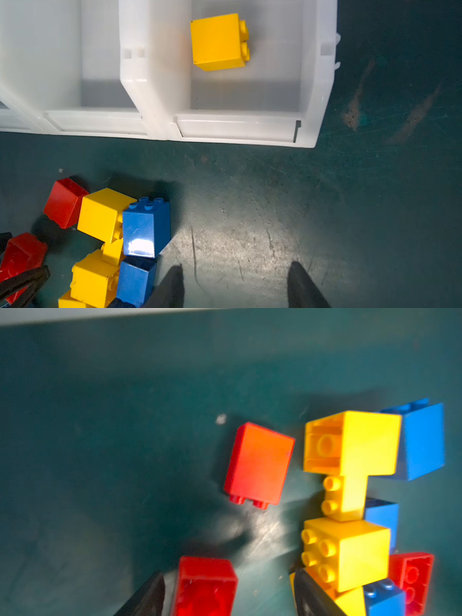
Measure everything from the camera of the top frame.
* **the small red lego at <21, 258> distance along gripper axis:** 0.120 meters
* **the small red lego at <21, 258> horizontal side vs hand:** left
